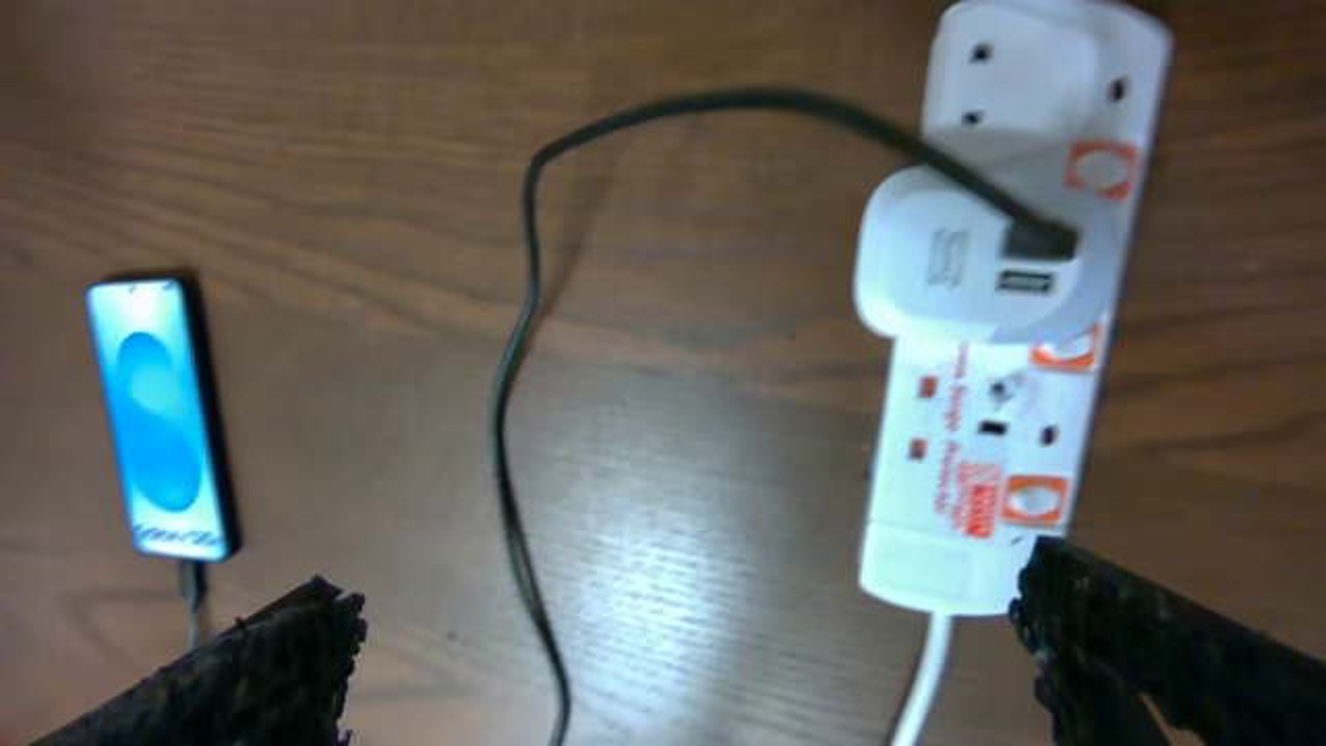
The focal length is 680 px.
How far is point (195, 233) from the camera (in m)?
0.347
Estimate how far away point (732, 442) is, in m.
0.280
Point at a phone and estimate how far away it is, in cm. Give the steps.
Location: (146, 307)
Endpoints: (140, 276), (185, 558)
Span in the image = √((185 - 140)² + (558 - 276)²) = 286 px
Real span ≈ 16.0 cm
Distance from the camera = focal length · real span / span in the image = 680 · 16.0 / 286 = 38.0 cm
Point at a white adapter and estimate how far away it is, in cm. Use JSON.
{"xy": [1047, 65], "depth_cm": 19.9}
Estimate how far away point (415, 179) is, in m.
0.303
